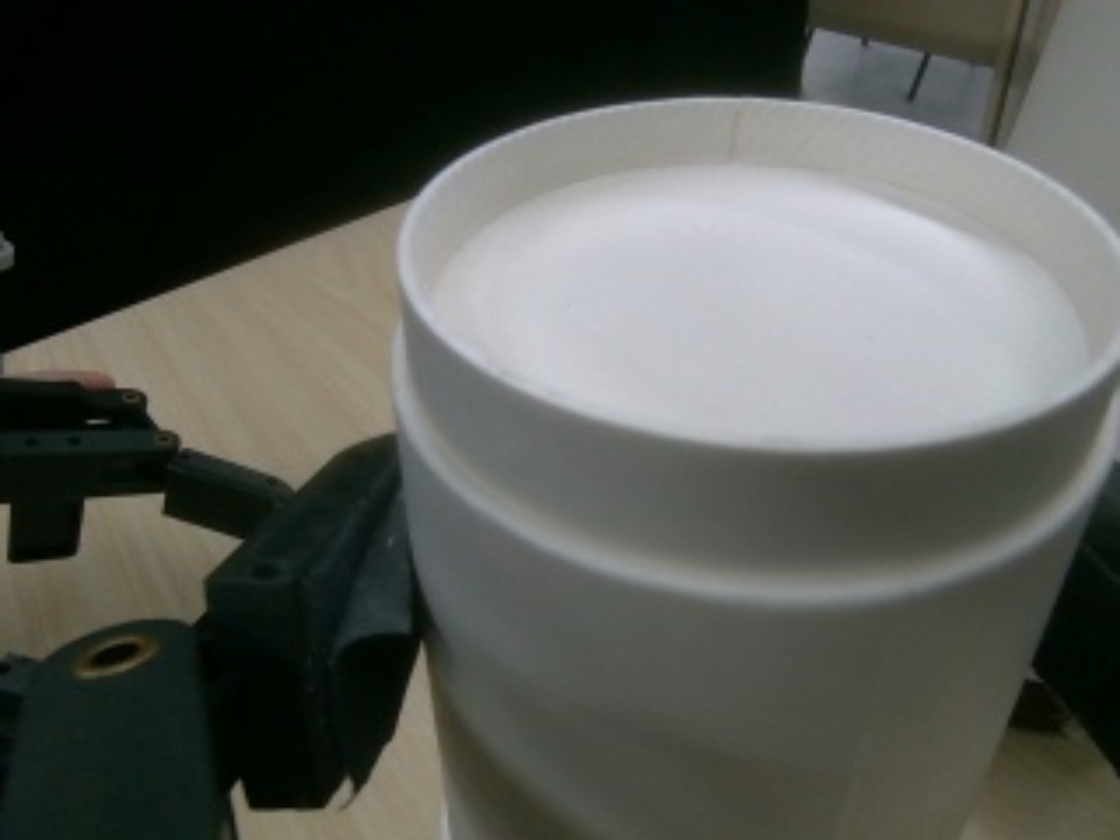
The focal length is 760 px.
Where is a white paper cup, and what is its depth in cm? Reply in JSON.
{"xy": [740, 589], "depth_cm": 5.1}
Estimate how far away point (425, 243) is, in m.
0.070
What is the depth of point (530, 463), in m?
0.052
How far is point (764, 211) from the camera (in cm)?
8.6
